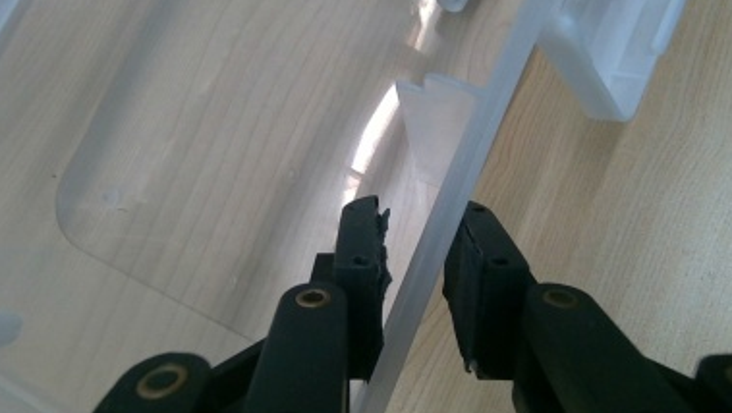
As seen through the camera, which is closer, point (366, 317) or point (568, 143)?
point (366, 317)

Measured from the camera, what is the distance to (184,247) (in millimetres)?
187

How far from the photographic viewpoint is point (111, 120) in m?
0.203

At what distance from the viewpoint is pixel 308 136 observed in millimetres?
188

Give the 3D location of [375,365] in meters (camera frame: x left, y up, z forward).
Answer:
(-0.002, -0.031, 0.081)

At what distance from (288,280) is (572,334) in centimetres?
13.4

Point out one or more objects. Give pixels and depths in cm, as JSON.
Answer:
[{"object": "latch", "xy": [626, 43], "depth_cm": 11.9}]

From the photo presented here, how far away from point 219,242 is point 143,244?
0.118ft

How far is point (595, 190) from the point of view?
6.56 inches

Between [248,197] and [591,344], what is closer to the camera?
[591,344]

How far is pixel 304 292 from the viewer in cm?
7.4

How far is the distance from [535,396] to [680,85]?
6.46 inches

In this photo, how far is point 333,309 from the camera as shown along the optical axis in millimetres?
69

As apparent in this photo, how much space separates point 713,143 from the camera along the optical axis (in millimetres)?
163

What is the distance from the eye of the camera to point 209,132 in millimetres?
195

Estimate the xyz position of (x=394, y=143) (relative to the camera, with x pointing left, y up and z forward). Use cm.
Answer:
(-1.3, 2.7, 18.2)

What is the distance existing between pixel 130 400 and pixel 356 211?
2.33 inches

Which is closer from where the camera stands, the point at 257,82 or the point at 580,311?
the point at 580,311
